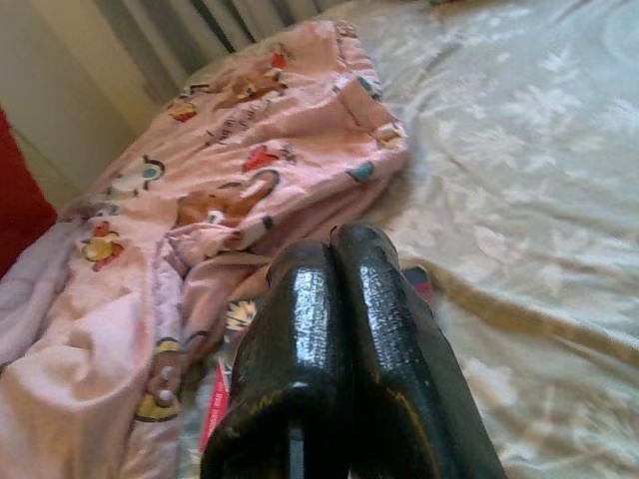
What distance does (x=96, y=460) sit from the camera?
31.2cm

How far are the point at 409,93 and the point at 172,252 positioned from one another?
1.456 ft

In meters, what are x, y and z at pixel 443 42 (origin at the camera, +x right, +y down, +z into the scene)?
(0.230, -0.358, 0.726)

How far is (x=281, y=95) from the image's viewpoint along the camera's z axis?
0.829 m

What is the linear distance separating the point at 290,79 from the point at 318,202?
0.512 meters

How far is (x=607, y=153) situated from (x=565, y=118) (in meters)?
0.082

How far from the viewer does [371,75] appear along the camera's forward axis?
715 millimetres

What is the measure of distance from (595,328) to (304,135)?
1.539ft

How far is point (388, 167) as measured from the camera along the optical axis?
0.460 m

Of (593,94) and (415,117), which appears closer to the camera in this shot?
(593,94)

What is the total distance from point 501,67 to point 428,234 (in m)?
0.349

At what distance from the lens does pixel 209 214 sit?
22.06 inches

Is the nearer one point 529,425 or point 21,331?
point 529,425

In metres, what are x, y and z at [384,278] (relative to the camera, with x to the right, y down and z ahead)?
(0.011, 0.007, 0.069)

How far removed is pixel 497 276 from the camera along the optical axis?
33.8 centimetres

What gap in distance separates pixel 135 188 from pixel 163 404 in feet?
1.687

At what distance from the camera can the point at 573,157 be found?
16.03 inches

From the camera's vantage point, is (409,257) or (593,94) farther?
(593,94)

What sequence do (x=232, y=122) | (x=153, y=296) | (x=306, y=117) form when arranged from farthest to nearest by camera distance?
1. (x=232, y=122)
2. (x=306, y=117)
3. (x=153, y=296)

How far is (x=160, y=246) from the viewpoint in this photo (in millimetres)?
453

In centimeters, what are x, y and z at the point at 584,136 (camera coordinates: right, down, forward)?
(28.5, -10.8, 42.3)

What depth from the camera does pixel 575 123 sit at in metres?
0.443

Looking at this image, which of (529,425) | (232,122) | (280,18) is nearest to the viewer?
(529,425)
